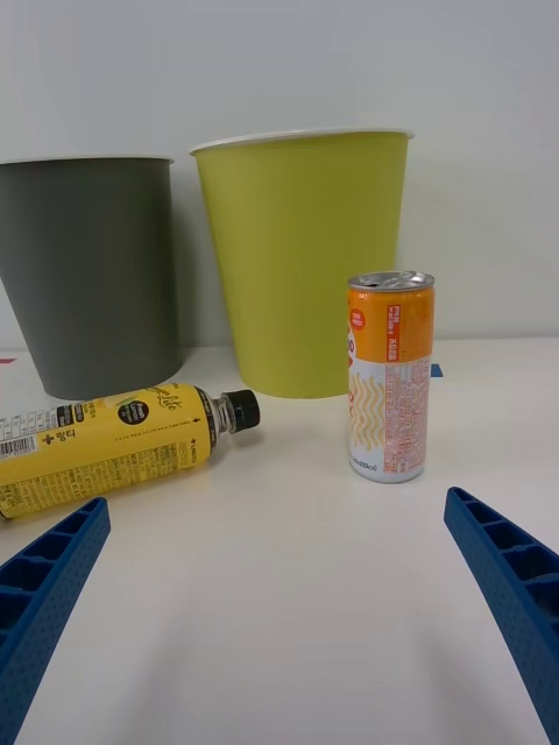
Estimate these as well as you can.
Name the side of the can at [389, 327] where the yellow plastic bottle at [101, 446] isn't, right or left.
right
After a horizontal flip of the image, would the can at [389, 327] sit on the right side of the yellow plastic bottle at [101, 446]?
no
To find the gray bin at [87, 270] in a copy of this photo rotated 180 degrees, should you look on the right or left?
right
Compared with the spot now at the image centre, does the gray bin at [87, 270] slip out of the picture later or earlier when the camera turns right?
earlier
